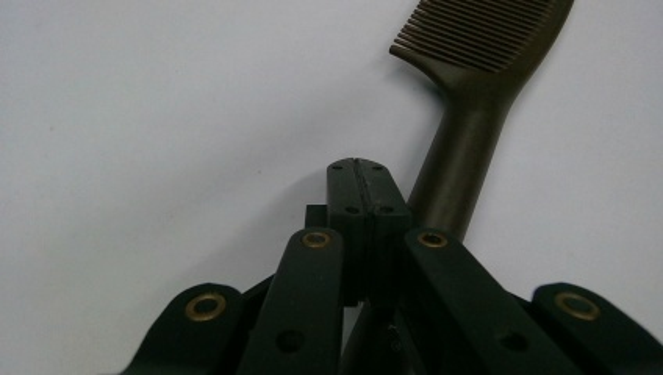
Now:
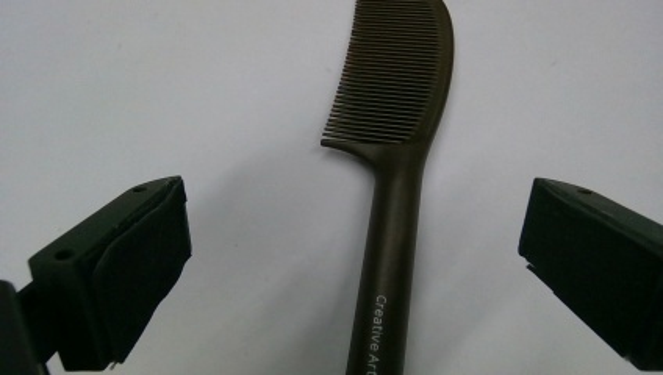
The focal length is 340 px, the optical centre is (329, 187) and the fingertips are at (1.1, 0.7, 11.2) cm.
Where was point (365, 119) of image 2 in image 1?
[450, 36]
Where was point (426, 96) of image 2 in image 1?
[533, 24]
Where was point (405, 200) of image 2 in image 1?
[480, 138]
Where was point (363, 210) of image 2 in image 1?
[424, 140]
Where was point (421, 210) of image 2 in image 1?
[494, 157]
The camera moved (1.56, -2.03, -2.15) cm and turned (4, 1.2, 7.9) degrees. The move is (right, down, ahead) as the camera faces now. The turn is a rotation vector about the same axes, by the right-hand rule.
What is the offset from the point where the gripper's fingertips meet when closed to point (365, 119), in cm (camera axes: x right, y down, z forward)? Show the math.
Same point in image 1: (450, 36)
Lens distortion: small
Corrected for the turn = (450, 36) rotated by (-4, -1.2, -7.9) degrees = (419, 50)
Disparity in y = 50 - 119 = -69 px
Pixels from centre = 50 - 187 = -137 px
Depth = (focal length * move down - pixels from centre * move ahead) / disparity = (340 * (-2.03) - (-137) * (-2.15)) / (-69) = (-690.2 - 294.55) / (-69) = -984.75 / (-69) = 14.3 cm
Right of the camera = (x - centre x) * depth / focal length = (365 - 329) * 14.3 / 340 = 1.5 cm
Down from the camera = (y - centre y) * depth / focal length = (119 - 187) * 14.3 / 340 = -2.9 cm
Offset = (right, down, depth) - fingertips = (1.5, -2.9, 14.3) - (1.1, 0.7, 11.2) = (0.4, -3.6, 3.1) cm
Is that point where the fingertips would close? no
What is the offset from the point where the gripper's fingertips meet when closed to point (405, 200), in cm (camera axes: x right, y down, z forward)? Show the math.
Same point in image 1: (480, 138)
Lens distortion: small
Corrected for the turn = (480, 138) rotated by (-4, -1.2, -7.9) degrees = (464, 143)
Disparity in x = 464 - 405 = 59 px
Pixels from centre = 464 - 329 = 135 px
Depth = (focal length * move right - pixels from centre * move ahead) / disparity = (340 * 1.56 - 135 * (-2.15)) / 59 = (530.4 - (-290.25)) / 59 = 820.65 / 59 = 13.9 cm
Right of the camera = (x - centre x) * depth / focal length = (405 - 329) * 13.9 / 340 = 3.1 cm
Down from the camera = (y - centre y) * depth / focal length = (200 - 187) * 13.9 / 340 = 0.5 cm
Offset = (right, down, depth) - fingertips = (3.1, 0.5, 13.9) - (1.1, 0.7, 11.2) = (2.0, -0.2, 2.7) cm
Is that point where the fingertips would close? no
